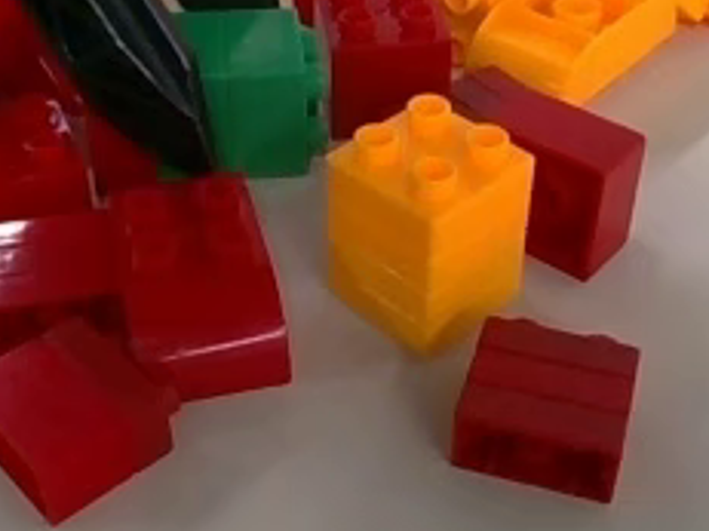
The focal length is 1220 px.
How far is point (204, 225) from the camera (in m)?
0.253
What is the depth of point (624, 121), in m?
0.318
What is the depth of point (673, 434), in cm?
23.3
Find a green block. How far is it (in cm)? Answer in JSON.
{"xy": [259, 90], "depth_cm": 28.1}
